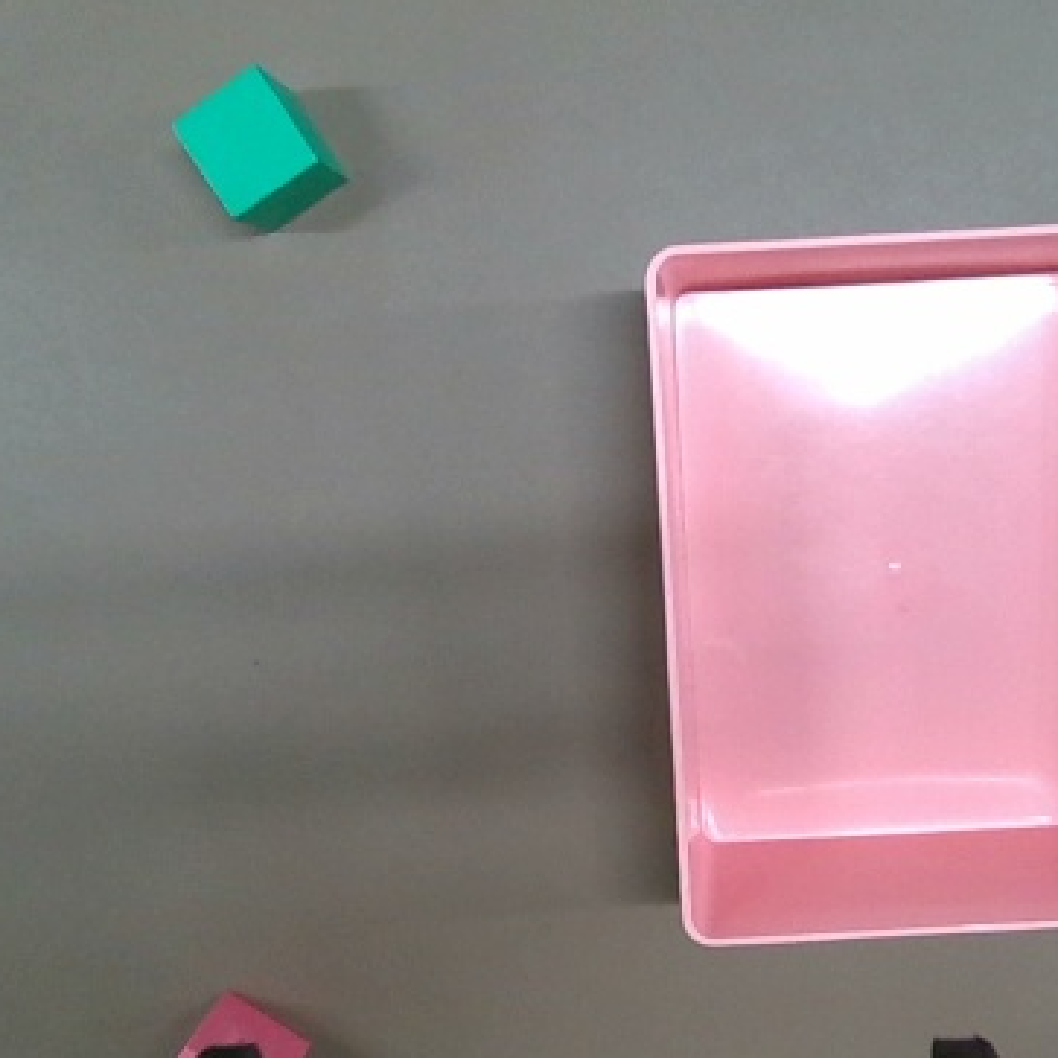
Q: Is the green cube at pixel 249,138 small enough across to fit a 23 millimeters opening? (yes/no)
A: No.
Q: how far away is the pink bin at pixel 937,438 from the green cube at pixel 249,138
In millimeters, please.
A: About 358 millimeters.
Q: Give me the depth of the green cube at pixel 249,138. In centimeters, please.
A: About 50.4 centimeters.
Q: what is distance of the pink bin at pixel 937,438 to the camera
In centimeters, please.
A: About 58.4 centimeters.
